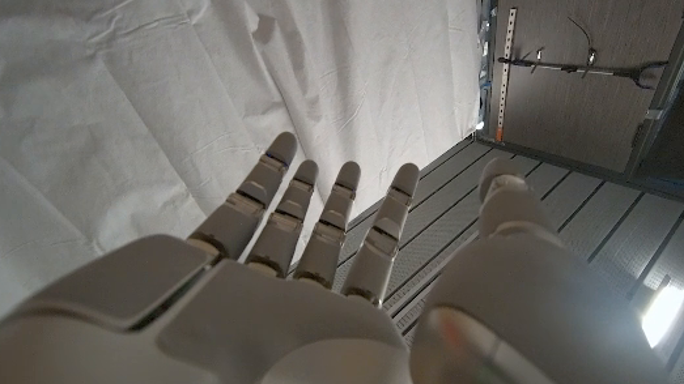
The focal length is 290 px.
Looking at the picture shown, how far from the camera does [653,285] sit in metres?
1.358

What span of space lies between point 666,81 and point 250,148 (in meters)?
2.150

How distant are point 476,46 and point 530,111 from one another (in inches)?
51.83

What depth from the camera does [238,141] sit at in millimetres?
752

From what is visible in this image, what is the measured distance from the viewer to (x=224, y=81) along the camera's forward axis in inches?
27.67

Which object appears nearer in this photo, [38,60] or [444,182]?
[38,60]

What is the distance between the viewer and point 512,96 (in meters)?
2.177

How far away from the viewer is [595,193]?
181.3cm

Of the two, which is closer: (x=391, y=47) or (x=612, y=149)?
(x=391, y=47)

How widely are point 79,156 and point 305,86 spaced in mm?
497

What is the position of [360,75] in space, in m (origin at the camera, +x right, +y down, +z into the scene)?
(0.056, -0.316, 0.873)

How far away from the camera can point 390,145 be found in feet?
3.429

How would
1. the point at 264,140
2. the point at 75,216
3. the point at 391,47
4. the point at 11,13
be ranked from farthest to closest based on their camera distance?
the point at 391,47 → the point at 264,140 → the point at 75,216 → the point at 11,13

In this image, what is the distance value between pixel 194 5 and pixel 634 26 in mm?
2136

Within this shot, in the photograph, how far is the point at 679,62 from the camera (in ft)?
4.811

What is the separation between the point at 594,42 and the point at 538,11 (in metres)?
0.372

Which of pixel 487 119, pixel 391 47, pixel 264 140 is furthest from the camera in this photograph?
pixel 487 119

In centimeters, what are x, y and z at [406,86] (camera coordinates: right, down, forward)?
(21.9, -32.7, 99.9)

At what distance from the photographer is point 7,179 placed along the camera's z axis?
1.790 feet

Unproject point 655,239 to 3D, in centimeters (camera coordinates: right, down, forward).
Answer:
(170.9, 24.1, 151.0)

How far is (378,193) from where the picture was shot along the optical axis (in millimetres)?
1092

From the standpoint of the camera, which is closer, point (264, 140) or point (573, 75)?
point (264, 140)

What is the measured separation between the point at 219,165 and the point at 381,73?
54.4 centimetres
